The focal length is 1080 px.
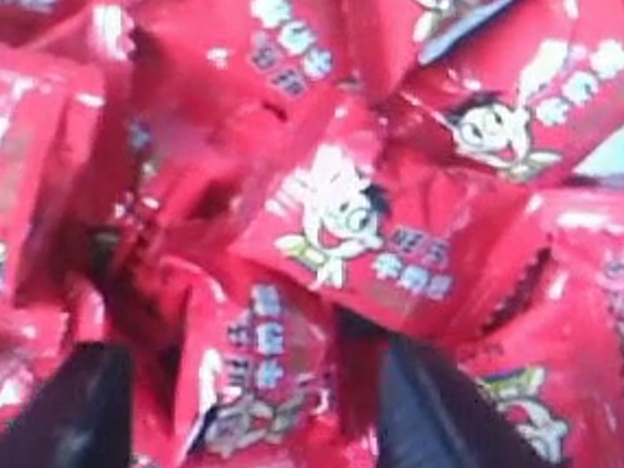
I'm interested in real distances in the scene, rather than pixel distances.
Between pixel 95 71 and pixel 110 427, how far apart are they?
0.048 meters

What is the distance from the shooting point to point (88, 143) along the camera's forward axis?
0.135 m

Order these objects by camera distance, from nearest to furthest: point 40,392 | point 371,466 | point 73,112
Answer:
point 40,392 → point 73,112 → point 371,466

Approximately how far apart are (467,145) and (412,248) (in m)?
0.016

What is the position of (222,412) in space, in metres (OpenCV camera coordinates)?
(-0.012, 0.024, 0.149)

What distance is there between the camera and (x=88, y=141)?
13.5 centimetres

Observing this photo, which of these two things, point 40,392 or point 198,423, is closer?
point 40,392

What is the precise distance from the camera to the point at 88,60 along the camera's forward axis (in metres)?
0.142

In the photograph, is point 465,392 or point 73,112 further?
point 73,112

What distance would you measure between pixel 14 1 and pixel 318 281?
2.19 inches

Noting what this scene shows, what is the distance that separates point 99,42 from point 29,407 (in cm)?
6.0

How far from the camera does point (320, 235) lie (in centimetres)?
14.3

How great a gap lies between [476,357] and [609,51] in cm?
4.4

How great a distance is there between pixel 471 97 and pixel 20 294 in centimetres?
6.6

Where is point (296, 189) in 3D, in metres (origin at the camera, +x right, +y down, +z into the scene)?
(-0.002, -0.006, 0.142)

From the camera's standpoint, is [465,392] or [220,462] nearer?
[465,392]

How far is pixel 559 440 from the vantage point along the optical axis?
151 mm

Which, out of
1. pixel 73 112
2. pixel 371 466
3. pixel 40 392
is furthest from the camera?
pixel 371 466

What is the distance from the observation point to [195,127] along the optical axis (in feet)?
0.482

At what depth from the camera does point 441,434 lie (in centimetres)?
9.7

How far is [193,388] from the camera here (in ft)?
0.485

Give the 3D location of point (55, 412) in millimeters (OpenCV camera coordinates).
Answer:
(-23, 16, 98)

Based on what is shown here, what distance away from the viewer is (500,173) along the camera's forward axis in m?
0.148
